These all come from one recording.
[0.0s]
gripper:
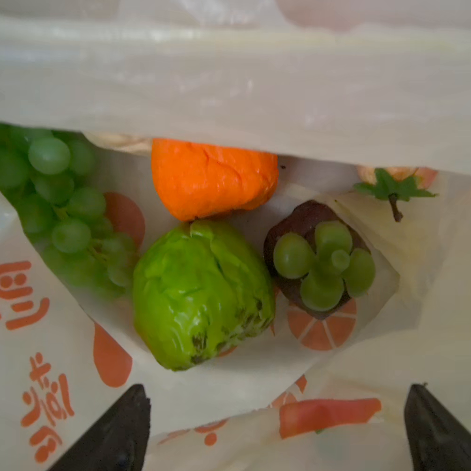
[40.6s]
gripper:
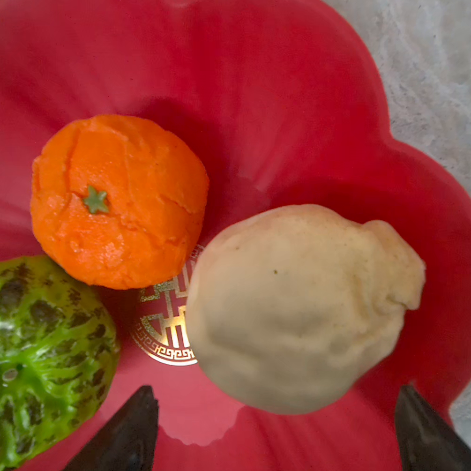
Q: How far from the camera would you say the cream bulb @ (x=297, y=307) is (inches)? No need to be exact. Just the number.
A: 4
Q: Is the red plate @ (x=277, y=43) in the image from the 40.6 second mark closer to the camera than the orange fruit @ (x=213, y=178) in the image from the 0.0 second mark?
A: yes
